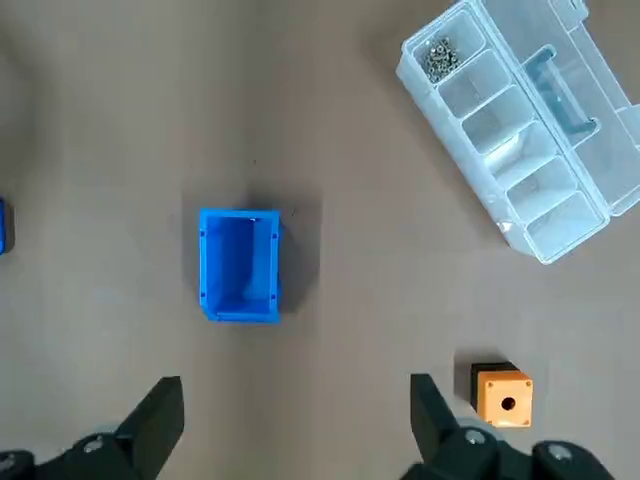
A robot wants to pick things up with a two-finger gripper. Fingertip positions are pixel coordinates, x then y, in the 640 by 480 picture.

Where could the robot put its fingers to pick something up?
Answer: [[263, 259], [291, 265]]

